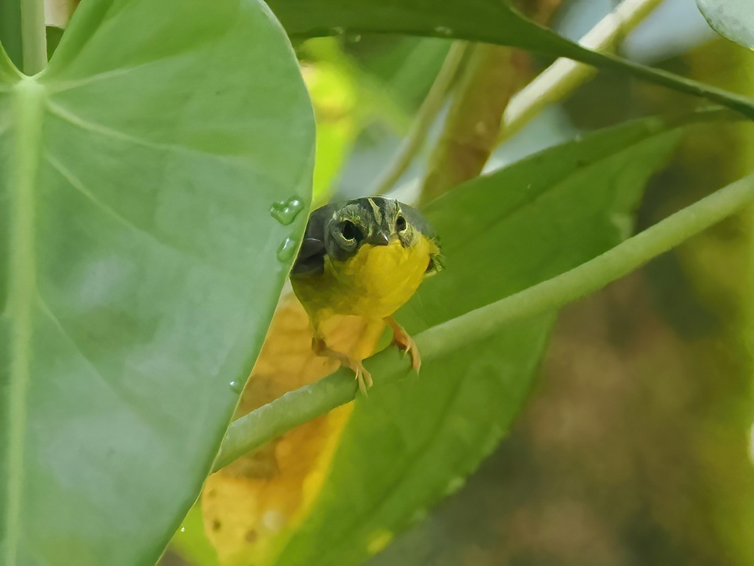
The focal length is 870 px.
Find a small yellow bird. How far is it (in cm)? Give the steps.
Pixel: (364, 268)
Edges: (331, 357), (389, 199)
Span in pixels = sqrt((389 - 331)^2 + (357 - 199)^2) = 168 px
Actual span: about 4.8 cm
Depth = focal length * actual span / span in pixels = 870 * 4.8 / 168 = 24.9 cm
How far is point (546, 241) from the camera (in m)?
0.295
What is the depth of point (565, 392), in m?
0.359
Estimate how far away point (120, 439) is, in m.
0.168
